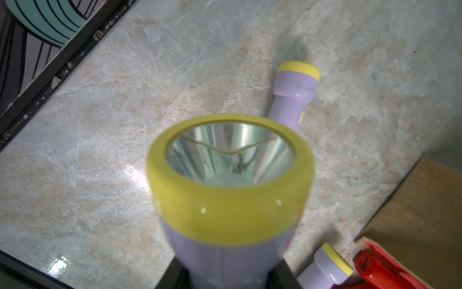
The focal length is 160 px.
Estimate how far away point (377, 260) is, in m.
0.270
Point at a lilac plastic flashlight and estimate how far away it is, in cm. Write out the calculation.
Pixel: (297, 79)
Opposite edges: (273, 87), (312, 100)
Span in pixels = sqrt((312 - 273)^2 + (100 - 87)^2) = 41 px
Real span: about 4.3 cm
Distance from the camera = focal length * real span / span in pixels = 160 * 4.3 / 41 = 16.8 cm
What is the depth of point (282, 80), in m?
0.175
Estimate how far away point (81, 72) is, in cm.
16.9
